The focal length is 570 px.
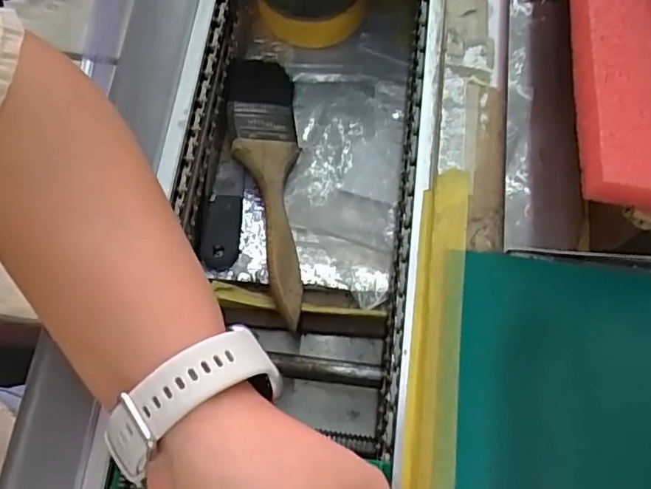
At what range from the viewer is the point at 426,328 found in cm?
27.7

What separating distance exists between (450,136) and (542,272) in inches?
3.45

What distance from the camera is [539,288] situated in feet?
0.919

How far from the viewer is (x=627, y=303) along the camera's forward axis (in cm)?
28.1

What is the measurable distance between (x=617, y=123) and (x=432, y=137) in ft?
0.302

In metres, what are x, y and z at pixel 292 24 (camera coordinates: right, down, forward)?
(-0.024, -0.163, 0.419)

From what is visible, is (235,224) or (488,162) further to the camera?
(235,224)

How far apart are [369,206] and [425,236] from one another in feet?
0.327

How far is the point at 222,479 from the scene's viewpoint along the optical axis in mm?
187

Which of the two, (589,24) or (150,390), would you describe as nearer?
(150,390)

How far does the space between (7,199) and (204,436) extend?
0.127 m

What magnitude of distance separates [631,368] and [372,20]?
1.026 feet

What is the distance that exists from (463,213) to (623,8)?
0.139 meters

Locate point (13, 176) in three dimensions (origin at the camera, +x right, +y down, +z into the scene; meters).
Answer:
(-0.129, -0.028, 0.233)

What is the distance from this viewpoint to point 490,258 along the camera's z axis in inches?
11.23

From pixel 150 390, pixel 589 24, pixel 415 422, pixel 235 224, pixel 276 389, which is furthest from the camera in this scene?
pixel 235 224

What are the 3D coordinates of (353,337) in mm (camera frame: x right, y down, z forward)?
(20, 64, 389)

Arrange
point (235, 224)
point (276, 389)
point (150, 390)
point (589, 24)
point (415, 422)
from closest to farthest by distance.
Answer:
1. point (150, 390)
2. point (276, 389)
3. point (415, 422)
4. point (589, 24)
5. point (235, 224)

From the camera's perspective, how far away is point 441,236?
28.9 centimetres

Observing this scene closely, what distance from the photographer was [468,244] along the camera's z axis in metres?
0.288

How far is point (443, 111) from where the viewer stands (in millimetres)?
315

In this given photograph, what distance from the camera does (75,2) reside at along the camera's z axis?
621mm

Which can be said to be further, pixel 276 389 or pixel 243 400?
pixel 276 389
